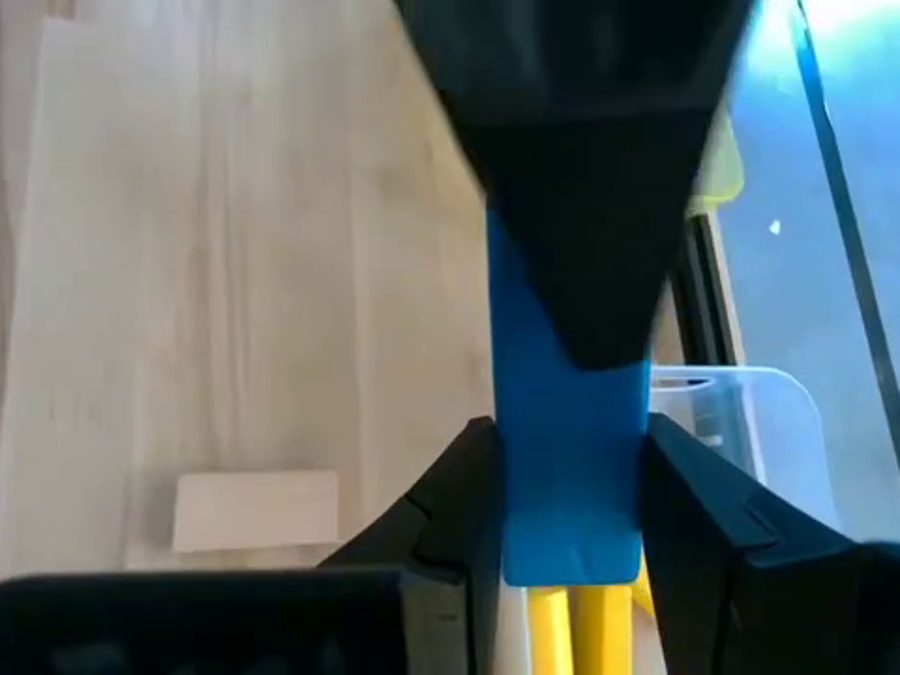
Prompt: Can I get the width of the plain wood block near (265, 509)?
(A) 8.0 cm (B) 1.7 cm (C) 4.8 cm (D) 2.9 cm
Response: D

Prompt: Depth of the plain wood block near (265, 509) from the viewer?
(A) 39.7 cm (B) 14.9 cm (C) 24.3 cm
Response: C

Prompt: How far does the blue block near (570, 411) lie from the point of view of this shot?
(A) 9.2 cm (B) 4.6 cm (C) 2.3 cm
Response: A

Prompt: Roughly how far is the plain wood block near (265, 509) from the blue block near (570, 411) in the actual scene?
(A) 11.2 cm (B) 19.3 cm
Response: B

